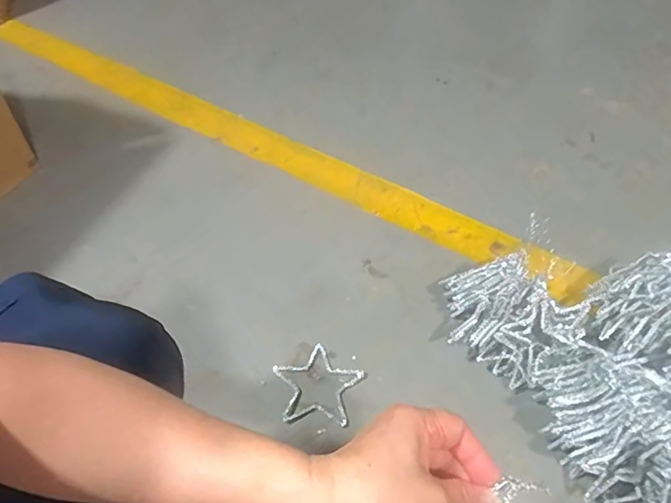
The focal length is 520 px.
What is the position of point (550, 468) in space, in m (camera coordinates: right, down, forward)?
(0.279, 0.282, 0.669)

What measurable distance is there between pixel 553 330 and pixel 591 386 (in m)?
0.100

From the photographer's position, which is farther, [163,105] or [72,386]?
[163,105]

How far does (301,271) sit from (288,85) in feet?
4.299

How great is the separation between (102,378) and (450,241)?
71.2cm

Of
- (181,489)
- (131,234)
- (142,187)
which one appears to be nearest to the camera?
(181,489)

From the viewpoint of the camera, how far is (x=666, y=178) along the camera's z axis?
1.015 metres

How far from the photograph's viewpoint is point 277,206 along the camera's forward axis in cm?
95.7

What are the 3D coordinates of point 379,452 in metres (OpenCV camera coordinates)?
(0.026, 0.117, 0.300)

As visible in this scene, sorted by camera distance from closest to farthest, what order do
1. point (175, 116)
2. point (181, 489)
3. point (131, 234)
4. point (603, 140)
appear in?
point (181, 489) → point (131, 234) → point (603, 140) → point (175, 116)

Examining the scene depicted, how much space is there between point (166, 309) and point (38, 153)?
494 millimetres

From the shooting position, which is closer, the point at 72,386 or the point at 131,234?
the point at 72,386

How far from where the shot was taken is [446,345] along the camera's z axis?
77.8cm

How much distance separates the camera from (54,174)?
101.3cm

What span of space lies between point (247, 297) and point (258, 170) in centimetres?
29.3

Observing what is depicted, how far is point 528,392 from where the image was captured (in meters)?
0.730

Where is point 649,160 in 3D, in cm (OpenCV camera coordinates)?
(64.0, -18.6, 105.3)

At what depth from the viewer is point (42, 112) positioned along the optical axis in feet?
3.662

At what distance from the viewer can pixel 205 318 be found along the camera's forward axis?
80.4 centimetres

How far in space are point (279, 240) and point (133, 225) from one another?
0.262 m

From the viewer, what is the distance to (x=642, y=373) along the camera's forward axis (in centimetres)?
62.6

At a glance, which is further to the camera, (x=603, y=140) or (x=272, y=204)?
(x=603, y=140)

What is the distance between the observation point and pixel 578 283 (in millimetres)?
866
